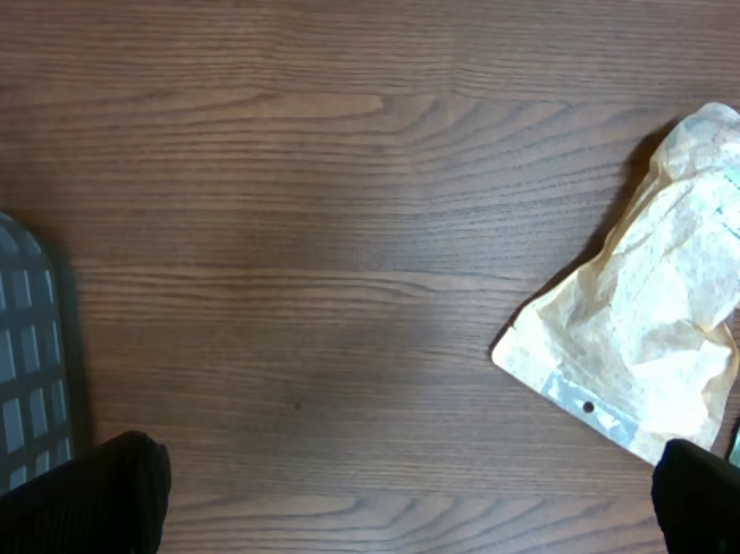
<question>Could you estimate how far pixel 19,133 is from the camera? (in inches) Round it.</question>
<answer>15</answer>
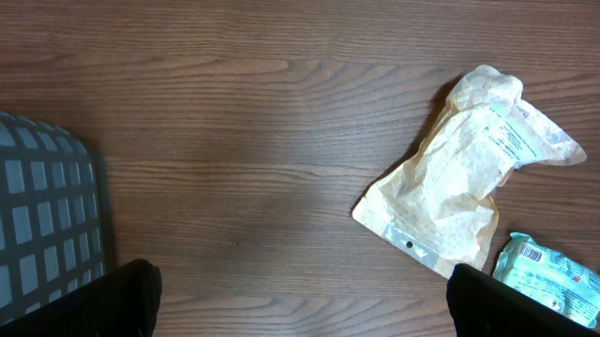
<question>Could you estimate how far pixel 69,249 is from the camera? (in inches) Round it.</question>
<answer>10</answer>
